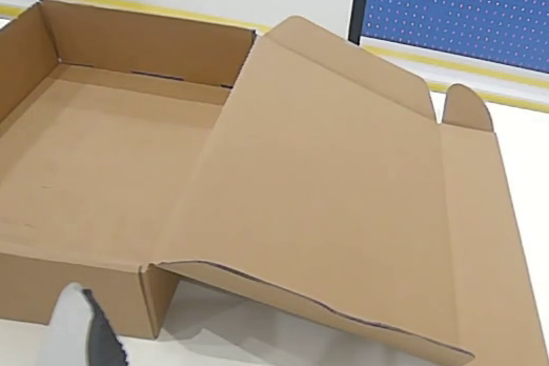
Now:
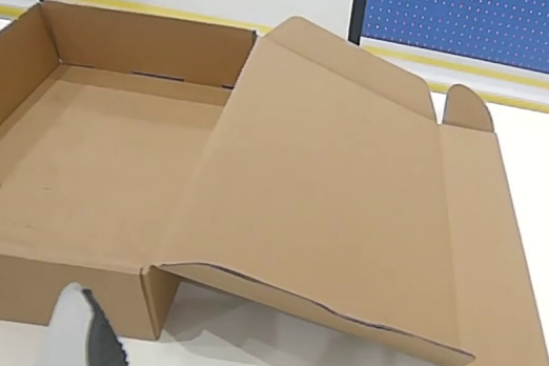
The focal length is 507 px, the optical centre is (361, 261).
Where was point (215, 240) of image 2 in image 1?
[214, 238]
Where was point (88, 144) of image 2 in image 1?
[88, 143]
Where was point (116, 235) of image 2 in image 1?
[115, 233]
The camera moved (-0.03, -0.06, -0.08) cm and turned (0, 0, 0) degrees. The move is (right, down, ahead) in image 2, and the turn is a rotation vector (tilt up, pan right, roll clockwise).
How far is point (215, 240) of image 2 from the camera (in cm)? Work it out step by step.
Match in image 1: (214, 238)
Lens distortion: small
With the camera's turn undone = (214, 238) rotated by (0, 0, 0) degrees = (214, 238)
Disparity in y = 238 - 240 = -2 px, too small to triangulate
Estimated depth ≈ 29.7 cm
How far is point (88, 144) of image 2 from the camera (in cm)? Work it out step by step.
Match in image 1: (88, 143)
Lens distortion: too large to triangulate
Estimated depth ≈ 43.2 cm
